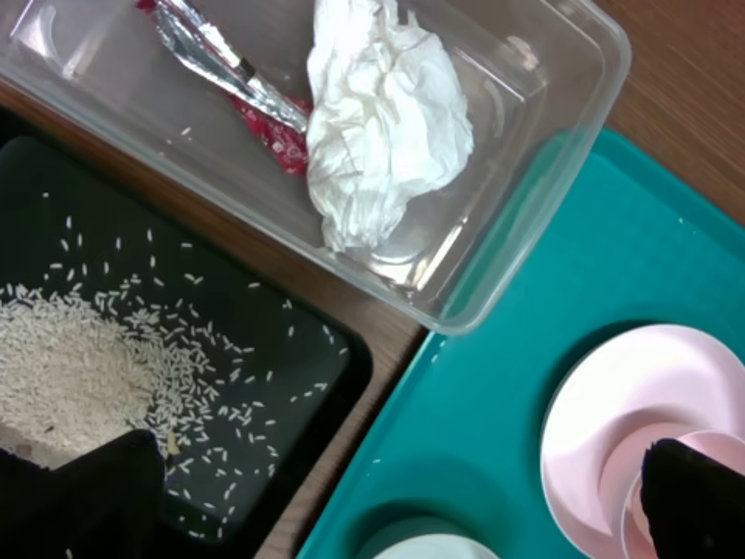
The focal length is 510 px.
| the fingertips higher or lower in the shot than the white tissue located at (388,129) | lower |
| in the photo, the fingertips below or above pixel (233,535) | above |
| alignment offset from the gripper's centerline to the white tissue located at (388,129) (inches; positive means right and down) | -0.4, -0.9 |
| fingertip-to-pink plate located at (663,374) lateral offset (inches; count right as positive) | 7.8 |
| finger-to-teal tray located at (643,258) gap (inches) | 13.7 |
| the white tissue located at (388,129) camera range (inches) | 11.6 |
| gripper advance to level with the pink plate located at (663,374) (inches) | 9.6 |
